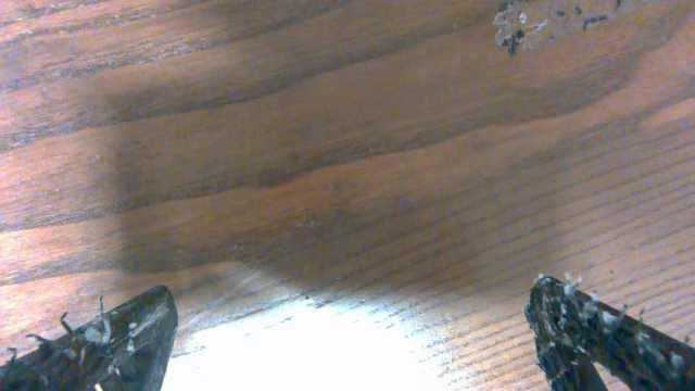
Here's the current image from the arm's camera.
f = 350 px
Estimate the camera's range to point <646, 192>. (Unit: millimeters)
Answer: 120 millimeters
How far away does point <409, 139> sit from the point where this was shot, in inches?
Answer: 4.3 inches
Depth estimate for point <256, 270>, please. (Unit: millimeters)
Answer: 108 millimeters
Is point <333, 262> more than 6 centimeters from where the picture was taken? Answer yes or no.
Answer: yes
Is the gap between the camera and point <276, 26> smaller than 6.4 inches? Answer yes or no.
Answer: yes
